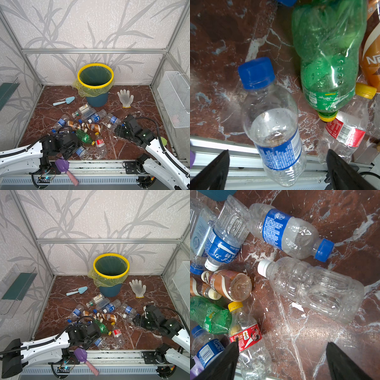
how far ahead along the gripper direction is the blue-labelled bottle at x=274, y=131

12 millimetres

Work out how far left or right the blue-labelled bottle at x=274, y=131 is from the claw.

left by 2 millimetres

